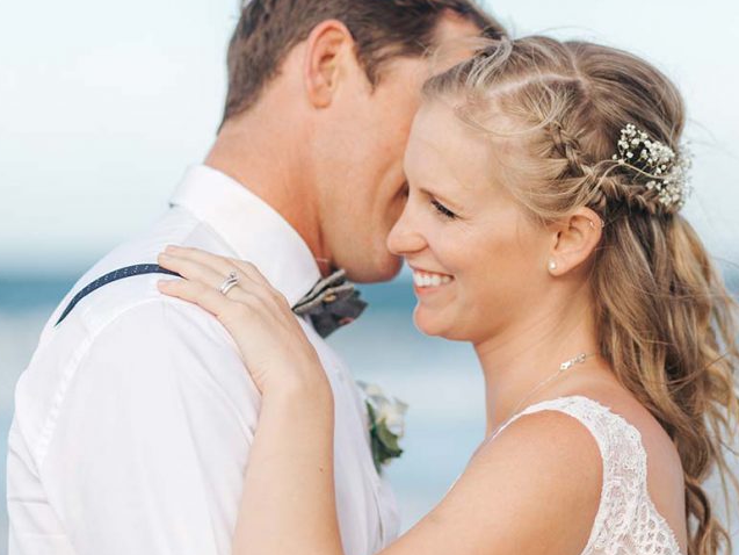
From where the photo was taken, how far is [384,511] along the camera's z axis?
8.72 feet

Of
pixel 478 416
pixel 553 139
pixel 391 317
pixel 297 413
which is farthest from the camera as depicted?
pixel 391 317

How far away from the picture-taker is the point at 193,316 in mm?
2173

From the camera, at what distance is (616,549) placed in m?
2.42

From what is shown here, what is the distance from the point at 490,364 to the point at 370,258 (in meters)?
0.34

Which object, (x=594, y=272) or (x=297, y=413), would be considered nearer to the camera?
(x=297, y=413)

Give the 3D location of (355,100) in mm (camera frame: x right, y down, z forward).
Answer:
(-27, -345, 2845)

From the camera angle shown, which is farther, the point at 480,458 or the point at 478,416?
the point at 478,416

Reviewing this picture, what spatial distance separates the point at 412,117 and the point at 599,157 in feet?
1.37

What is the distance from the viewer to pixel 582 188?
2629 millimetres

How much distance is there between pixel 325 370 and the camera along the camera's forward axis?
2.43 meters

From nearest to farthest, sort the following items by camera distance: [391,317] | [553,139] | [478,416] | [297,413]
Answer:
[297,413] → [553,139] → [478,416] → [391,317]

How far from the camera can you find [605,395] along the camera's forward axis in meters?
2.64

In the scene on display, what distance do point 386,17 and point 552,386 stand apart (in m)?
0.79

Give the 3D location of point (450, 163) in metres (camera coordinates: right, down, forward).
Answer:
(0.15, -0.21, 2.65)

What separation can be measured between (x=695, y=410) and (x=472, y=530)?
0.84 metres

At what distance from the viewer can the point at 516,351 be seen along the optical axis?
2767 millimetres

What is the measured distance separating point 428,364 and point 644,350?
40.4ft

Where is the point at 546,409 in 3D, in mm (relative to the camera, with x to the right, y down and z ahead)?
(301, 223, 2462)

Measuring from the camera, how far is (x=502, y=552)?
222cm

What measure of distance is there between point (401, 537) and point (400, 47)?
3.50ft

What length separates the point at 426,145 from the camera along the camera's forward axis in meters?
2.68
